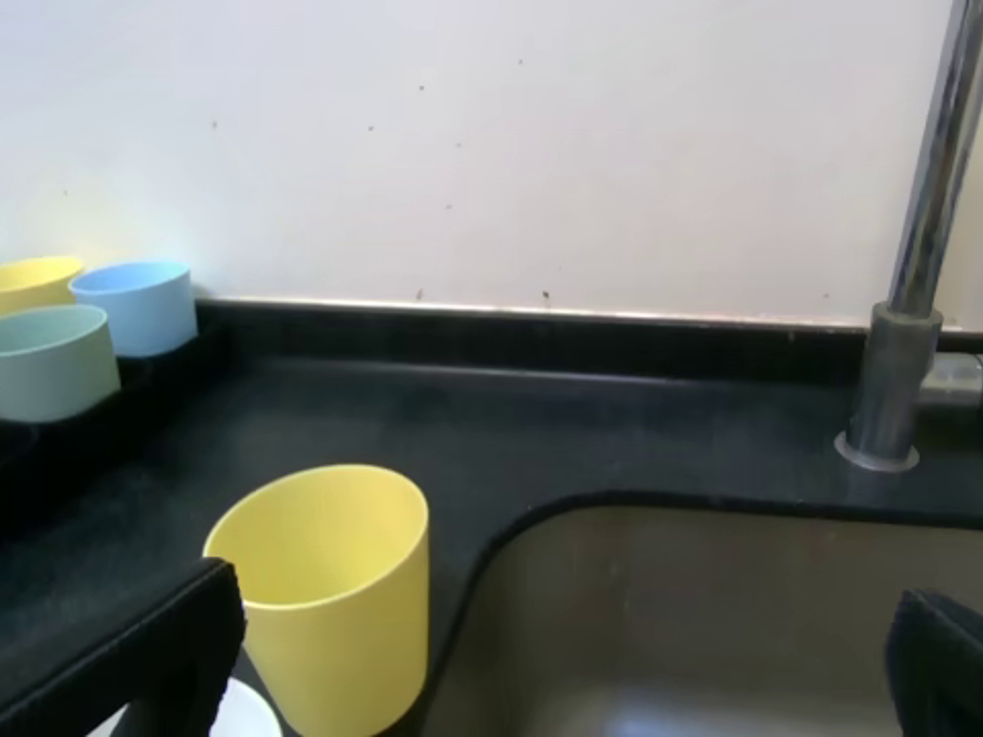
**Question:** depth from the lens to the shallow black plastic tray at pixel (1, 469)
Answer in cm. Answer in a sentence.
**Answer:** From where the picture was taken, the shallow black plastic tray is about 34.6 centimetres away.

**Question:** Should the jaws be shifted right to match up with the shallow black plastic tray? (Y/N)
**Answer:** N.

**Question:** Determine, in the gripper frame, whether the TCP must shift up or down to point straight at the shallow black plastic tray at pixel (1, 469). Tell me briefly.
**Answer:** Move the gripper down.

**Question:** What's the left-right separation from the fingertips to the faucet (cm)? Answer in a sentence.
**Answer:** The lateral shift required before the jaws line up with the faucet is 19.0 centimetres right.

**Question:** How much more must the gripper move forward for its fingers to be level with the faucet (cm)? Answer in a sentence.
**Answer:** In the gripper's forward direction, the gap from the tips to the faucet measures 26.1 centimetres.

